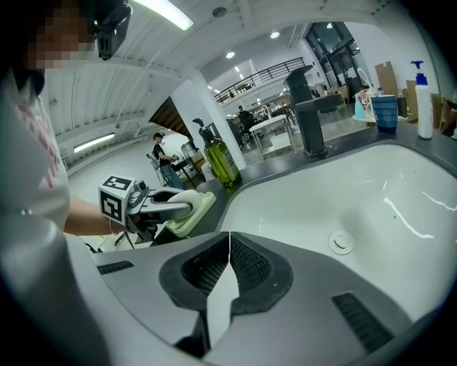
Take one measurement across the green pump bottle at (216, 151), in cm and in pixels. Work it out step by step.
Actual size ~ 18.6 cm
Opposite edges: (200, 118), (232, 183)
Apparent size = sqrt((232 - 200)**2 + (183 - 118)**2) = 72 px
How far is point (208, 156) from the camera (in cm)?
26.8
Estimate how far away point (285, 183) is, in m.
0.205
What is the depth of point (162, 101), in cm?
236.5
